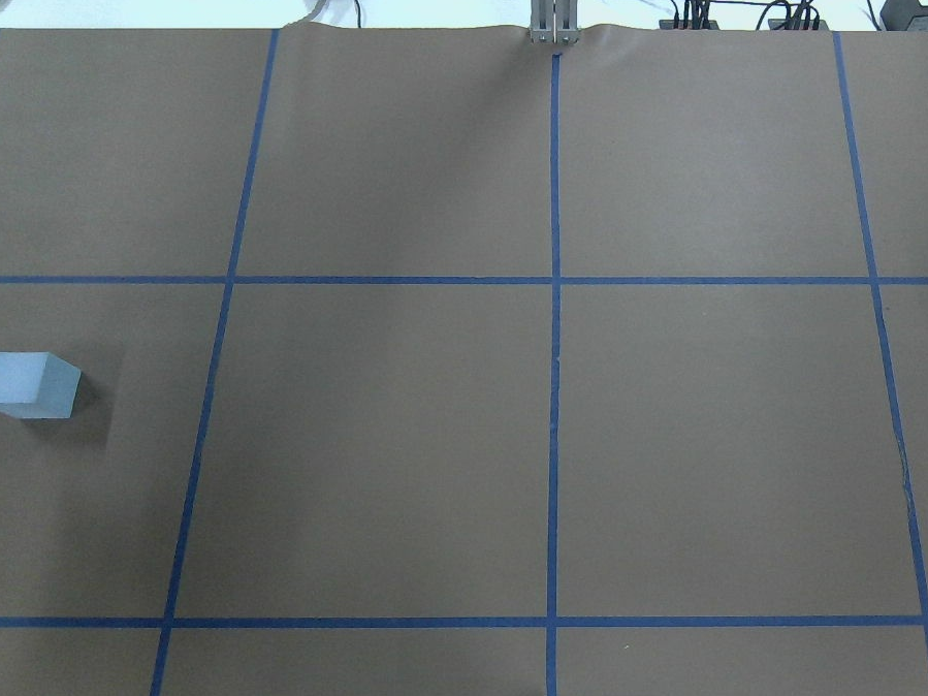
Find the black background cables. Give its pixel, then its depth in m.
(697, 8), 1.131 m
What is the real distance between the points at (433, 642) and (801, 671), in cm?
38.3
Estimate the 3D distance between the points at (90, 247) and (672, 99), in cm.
78.1
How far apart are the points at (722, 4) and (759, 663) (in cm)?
102.0
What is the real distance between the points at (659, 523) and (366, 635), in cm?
33.1
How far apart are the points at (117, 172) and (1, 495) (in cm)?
42.3
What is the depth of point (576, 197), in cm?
94.5
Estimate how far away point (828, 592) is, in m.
0.77
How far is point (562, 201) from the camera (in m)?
0.94
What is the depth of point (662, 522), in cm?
79.6
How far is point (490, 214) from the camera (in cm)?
93.7
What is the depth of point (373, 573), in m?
0.77
